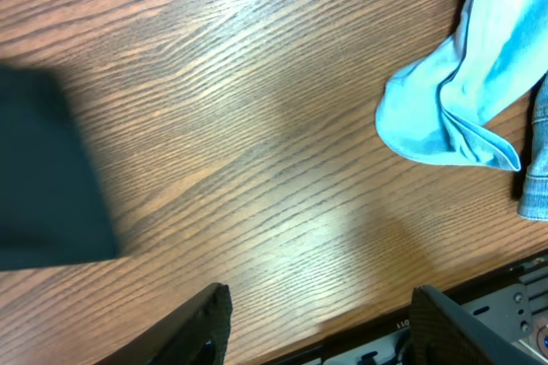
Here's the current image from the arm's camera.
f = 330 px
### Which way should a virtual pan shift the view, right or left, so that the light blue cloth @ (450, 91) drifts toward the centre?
right

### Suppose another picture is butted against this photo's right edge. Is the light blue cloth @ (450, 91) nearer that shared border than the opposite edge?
yes

